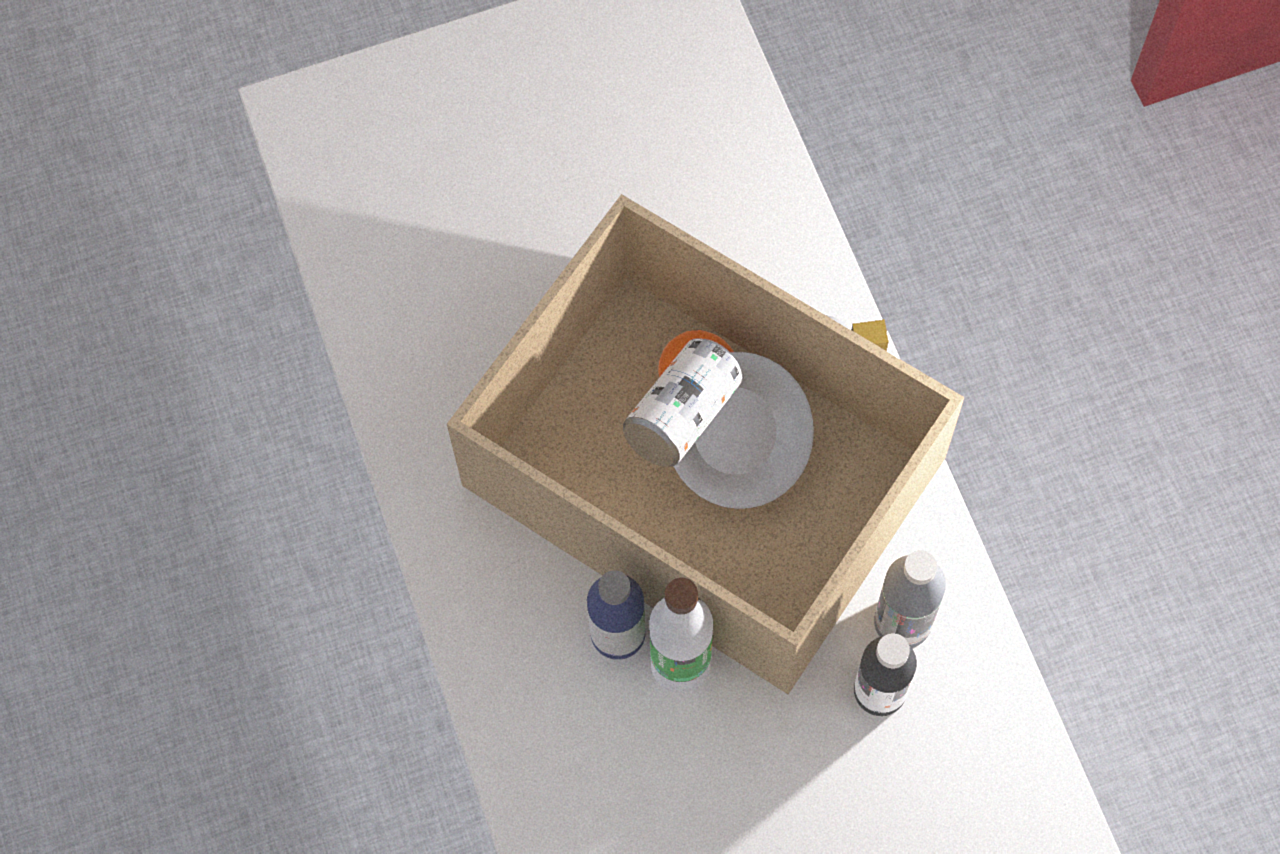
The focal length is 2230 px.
Checking: how far is the bottle near (910, 597) from my camera right now? -> roughly 210 cm
The point at (962, 490) is less than 500 cm from camera, true? Answer yes or no. -> yes
The plate near (752, 439) and the point at (790, 352): distance? -> roughly 10 cm
